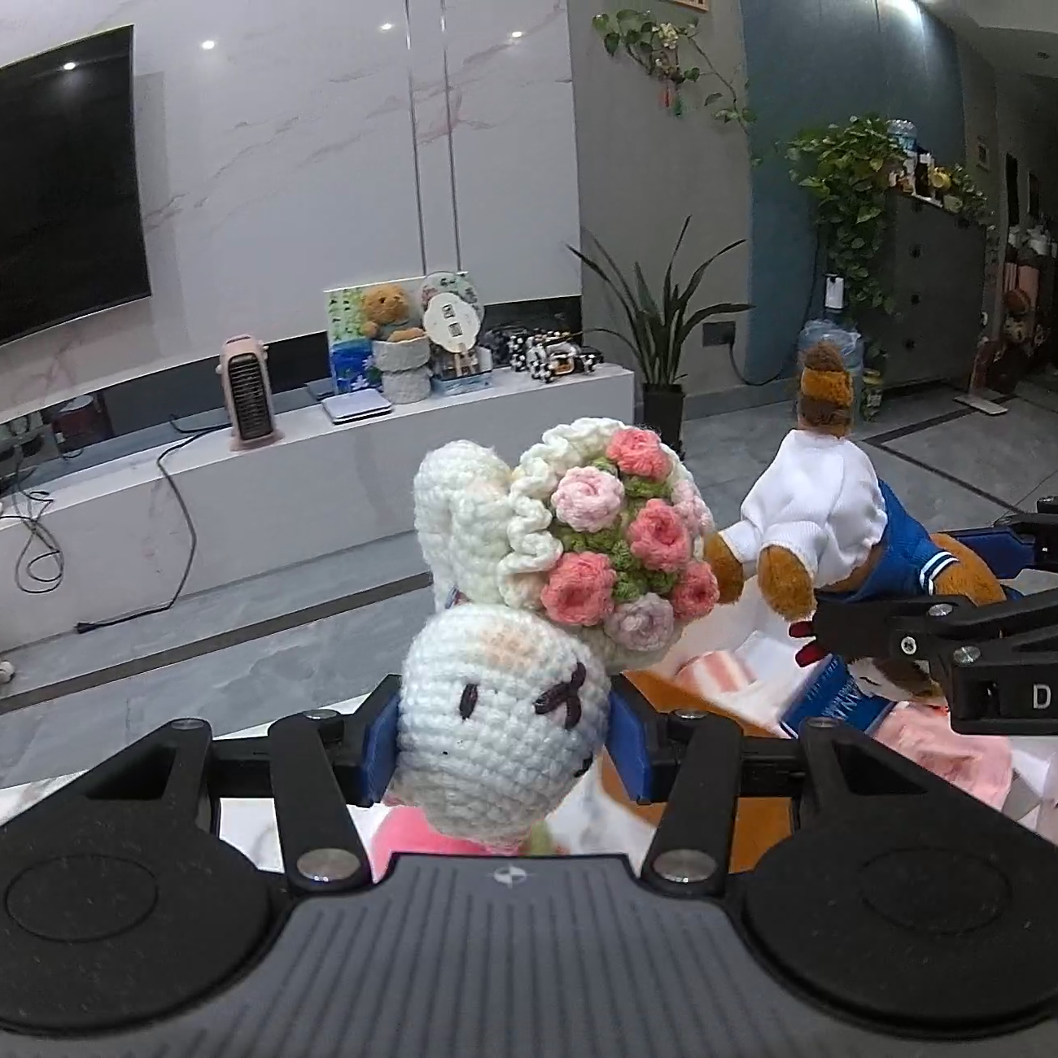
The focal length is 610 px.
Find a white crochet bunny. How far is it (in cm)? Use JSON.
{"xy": [548, 604], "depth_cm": 13.1}
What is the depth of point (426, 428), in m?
1.43
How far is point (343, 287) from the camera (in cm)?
142.4
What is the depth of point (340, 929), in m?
0.05
